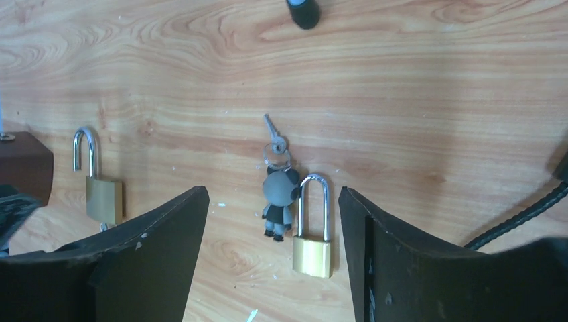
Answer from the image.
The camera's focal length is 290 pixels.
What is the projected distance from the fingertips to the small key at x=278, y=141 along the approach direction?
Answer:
Close to 2.9 inches.
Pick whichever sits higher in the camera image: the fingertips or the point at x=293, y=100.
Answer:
In the camera image, the point at x=293, y=100 appears higher than the fingertips.
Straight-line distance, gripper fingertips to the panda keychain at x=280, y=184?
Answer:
roughly 2.5 inches
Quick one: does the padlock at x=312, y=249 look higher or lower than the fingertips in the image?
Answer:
In the image, the padlock at x=312, y=249 appears lower than the fingertips.
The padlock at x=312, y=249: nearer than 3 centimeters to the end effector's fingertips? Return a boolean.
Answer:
false
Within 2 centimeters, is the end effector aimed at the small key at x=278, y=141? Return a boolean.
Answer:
false
